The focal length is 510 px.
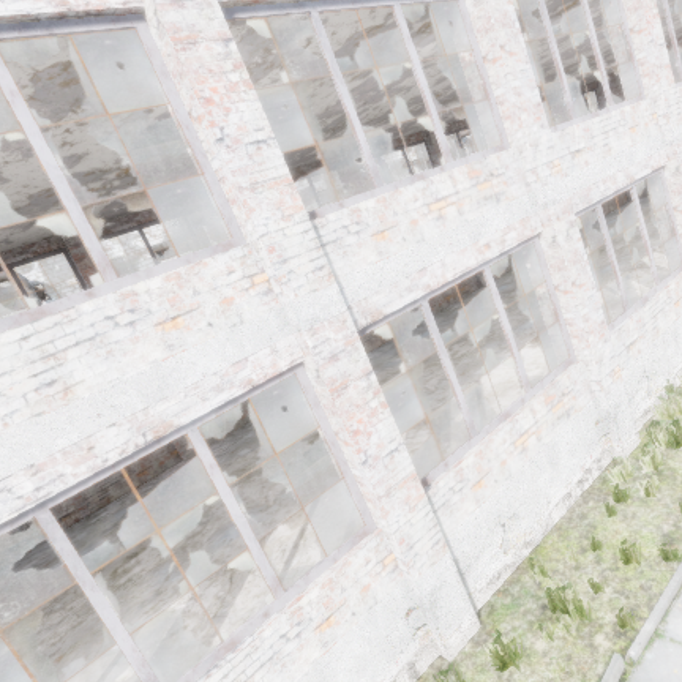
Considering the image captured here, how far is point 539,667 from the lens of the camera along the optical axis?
5310mm

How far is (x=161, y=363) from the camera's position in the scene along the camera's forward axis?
4.68 m

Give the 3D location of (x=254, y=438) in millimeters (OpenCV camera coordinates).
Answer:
(-2280, 2677, 13951)

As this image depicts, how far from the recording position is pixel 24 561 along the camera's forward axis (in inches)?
481

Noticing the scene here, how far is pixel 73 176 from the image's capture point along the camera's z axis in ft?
31.5

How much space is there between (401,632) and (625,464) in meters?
4.40

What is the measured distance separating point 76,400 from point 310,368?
2.12 metres

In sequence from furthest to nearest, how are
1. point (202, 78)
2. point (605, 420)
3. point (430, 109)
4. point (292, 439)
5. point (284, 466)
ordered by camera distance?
point (292, 439), point (284, 466), point (605, 420), point (430, 109), point (202, 78)

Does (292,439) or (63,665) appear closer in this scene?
(63,665)

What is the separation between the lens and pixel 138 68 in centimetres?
659

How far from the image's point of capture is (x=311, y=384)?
5540mm

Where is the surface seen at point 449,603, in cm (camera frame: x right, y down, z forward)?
(133, 321, 594)

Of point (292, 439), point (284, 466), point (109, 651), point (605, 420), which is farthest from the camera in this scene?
point (292, 439)

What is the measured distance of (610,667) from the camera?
4816 mm

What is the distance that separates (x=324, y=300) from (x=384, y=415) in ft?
4.76

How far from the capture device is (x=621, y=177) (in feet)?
28.8

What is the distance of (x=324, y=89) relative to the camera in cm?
1015

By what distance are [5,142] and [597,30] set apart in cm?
1535

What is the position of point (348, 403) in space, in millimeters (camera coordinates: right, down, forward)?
(97, 677, 5392)

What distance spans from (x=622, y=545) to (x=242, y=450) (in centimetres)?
940

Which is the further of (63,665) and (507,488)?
(63,665)

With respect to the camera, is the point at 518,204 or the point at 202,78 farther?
the point at 518,204

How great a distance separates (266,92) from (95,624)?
908cm
